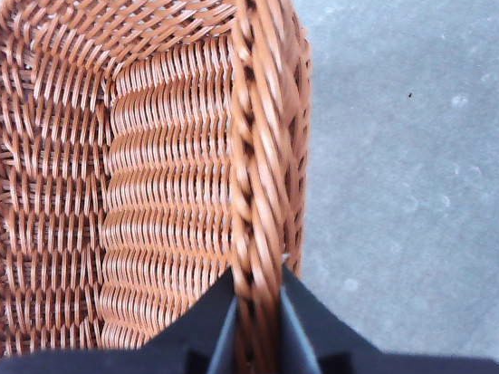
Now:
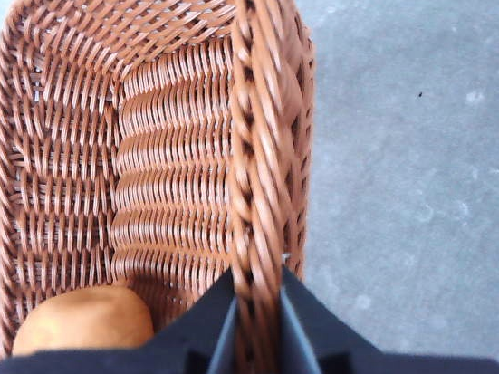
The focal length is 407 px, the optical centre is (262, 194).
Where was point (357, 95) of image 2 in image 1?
[351, 92]
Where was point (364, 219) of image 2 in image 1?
[354, 208]
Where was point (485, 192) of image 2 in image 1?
[466, 187]
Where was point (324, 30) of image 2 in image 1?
[322, 29]
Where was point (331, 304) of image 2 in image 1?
[321, 286]
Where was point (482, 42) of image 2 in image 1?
[467, 50]
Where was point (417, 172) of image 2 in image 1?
[404, 166]
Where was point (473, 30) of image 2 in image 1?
[460, 39]
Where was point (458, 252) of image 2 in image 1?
[440, 240]
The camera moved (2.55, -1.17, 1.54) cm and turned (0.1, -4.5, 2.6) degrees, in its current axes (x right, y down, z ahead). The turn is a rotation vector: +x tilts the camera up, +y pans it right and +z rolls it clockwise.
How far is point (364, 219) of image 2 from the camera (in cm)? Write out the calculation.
In image 1: (354, 208)
Lens distortion: small
Corrected for the turn = (354, 208) rotated by (-0.1, 4.5, -2.6) degrees = (389, 204)
Shift in x = 389 - 364 = 25 px
Pixels from centre = 389 - 262 = 127 px
Depth = (focal length × move right - pixels from centre × move ahead) / shift = (407 × 2.55 - 127 × 1.54) / 25 = (1037.85 - 195.58) / 25 = 842.27 / 25 = 33.7 cm
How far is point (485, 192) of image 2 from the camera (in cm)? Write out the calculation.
In image 1: (466, 187)
Lens distortion: small
Corrected for the turn = (466, 187) rotated by (-0.1, 4.5, -2.6) degrees = (507, 177)
Shift in x = 507 - 485 = 22 px
Pixels from centre = 507 - 262 = 245 px
Depth = (focal length × move right - pixels from centre × move ahead) / shift = (407 × 2.55 - 245 × 1.54) / 22 = (1037.85 - 377.3) / 22 = 660.55 / 22 = 30.0 cm
